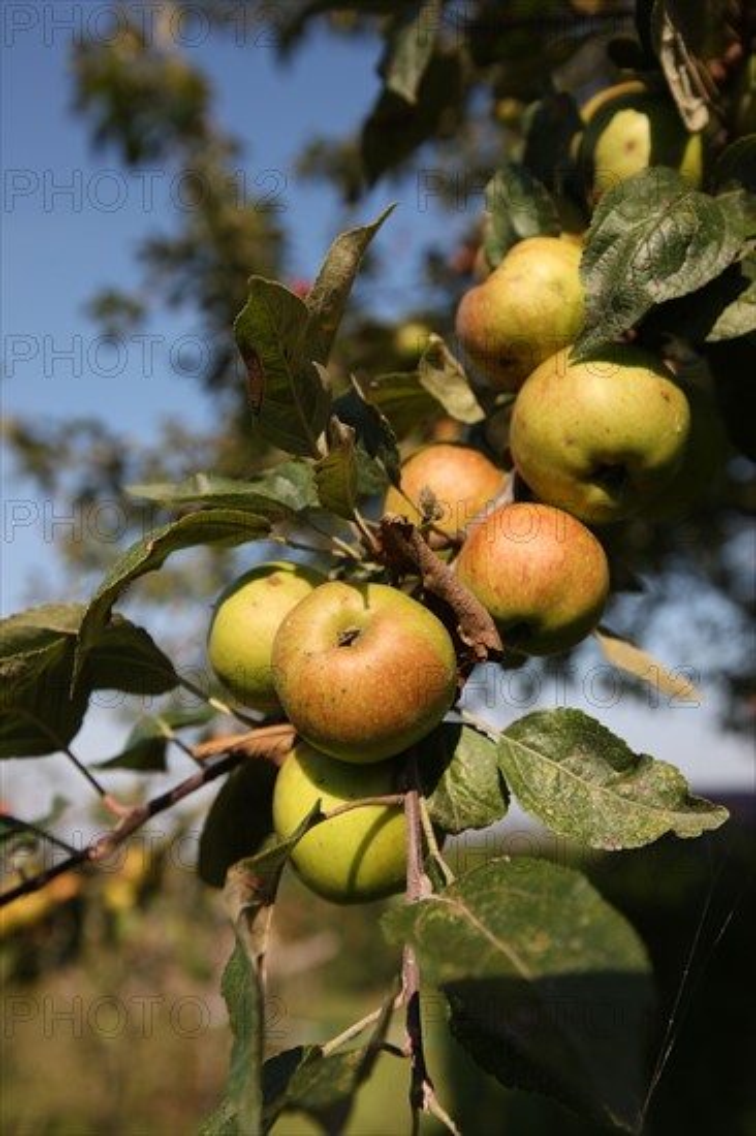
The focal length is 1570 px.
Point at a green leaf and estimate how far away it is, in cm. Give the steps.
Pixel: (597, 783)
Endpoints: (500, 742), (717, 827)
Size in the image = √((717 − 500)² + (827 − 742)²) = 233 px
Real size ≈ 8.3 cm
Depth = focal length × real size ÷ size in the image = 1570 × 8.3 ÷ 233 = 55.9 cm
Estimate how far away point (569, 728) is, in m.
0.584
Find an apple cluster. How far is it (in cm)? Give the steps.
Pixel: (476, 529)
Endpoints: (296, 870), (699, 145)
Size in the image = √((699 − 296)² + (870 − 145)²) = 829 px
Real size ≈ 32.0 cm
Depth = focal length × real size ÷ size in the image = 1570 × 32.0 ÷ 829 = 60.6 cm
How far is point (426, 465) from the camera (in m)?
0.658
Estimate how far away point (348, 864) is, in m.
0.592
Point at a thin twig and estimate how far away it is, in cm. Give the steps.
Pixel: (96, 783)
Endpoints: (63, 748), (122, 814)
Size in the image = √((122 − 63)² + (814 − 748)²) = 89 px
Real size ≈ 3.9 cm
Depth = focal length × real size ÷ size in the image = 1570 × 3.9 ÷ 89 = 68.8 cm
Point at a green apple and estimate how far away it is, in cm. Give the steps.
Pixel: (362, 670)
Endpoints: (279, 628), (445, 713)
Size in the image = √((445 − 279)² + (713 − 628)²) = 186 px
Real size ≈ 6.6 cm
Depth = focal length × real size ÷ size in the image = 1570 × 6.6 ÷ 186 = 55.7 cm
